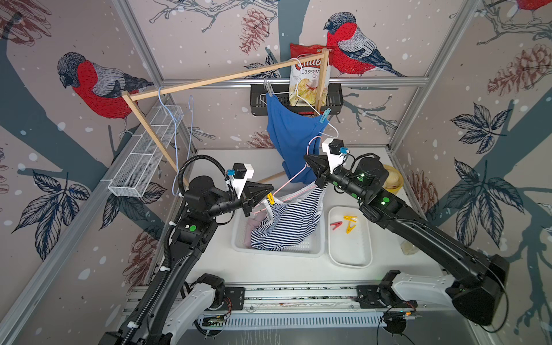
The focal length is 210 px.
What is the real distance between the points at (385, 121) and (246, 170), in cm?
98.1
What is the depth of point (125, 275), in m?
0.748
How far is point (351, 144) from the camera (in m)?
1.287
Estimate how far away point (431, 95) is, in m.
0.972
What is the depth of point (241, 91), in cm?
102.5
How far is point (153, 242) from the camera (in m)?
0.898
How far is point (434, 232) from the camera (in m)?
0.453
